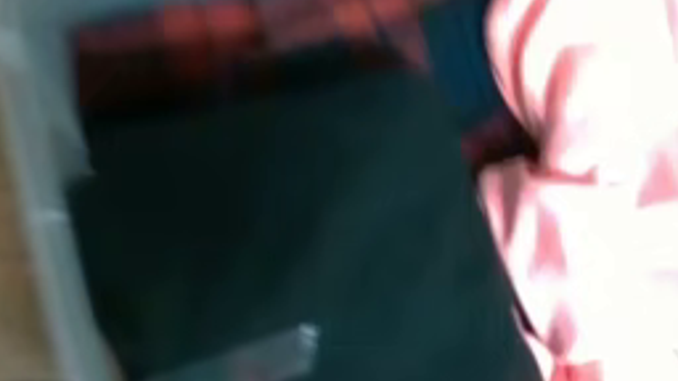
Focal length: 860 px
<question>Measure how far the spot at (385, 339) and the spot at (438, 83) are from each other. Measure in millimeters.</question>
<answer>Approx. 85 mm.</answer>
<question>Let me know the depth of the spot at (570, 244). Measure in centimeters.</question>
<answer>Approx. 26.0 cm.</answer>
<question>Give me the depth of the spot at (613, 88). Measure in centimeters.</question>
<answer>Approx. 27.3 cm.</answer>
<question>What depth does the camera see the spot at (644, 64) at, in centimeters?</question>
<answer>Approx. 27.6 cm.</answer>
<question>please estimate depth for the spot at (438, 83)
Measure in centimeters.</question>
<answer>Approx. 28.3 cm.</answer>
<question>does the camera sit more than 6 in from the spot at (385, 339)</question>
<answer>Yep.</answer>
